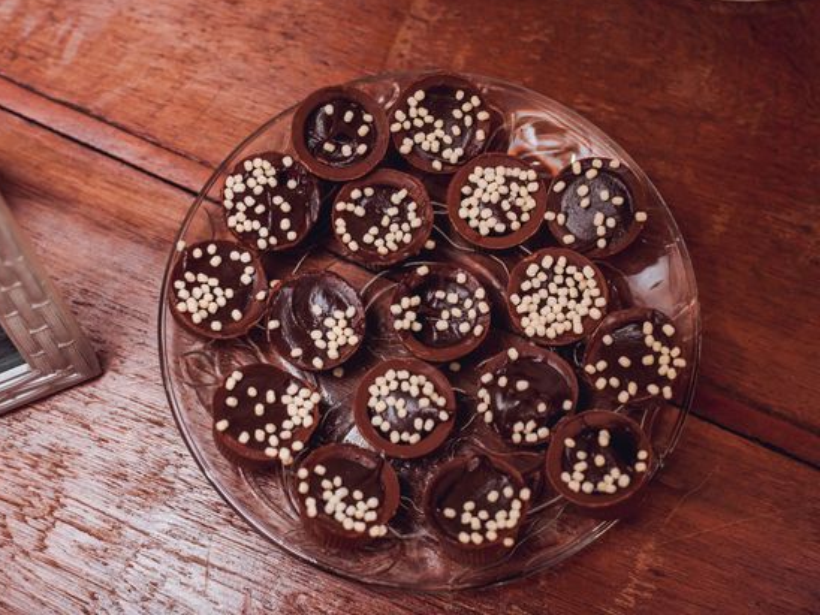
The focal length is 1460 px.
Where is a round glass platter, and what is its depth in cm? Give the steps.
Location: (410, 531)
Endpoints: (217, 487), (662, 204)
Span in the image = sqrt((662 - 217)**2 + (487 - 204)**2) = 527 px
True span ~ 19.6 cm
Distance from the camera = focal length * true span / span in the image = 1460 * 19.6 / 527 = 54.3 cm
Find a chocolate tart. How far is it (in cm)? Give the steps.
Location: (476, 508)
Endpoints: (475, 454), (476, 563)
Span in the image = sqrt((476 - 475)**2 + (563 - 454)**2) = 109 px
True span ~ 3.9 cm
Distance from the camera = focal length * true span / span in the image = 1460 * 3.9 / 109 = 52.2 cm
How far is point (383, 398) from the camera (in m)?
0.531
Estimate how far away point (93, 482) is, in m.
0.548
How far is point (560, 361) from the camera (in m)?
0.535
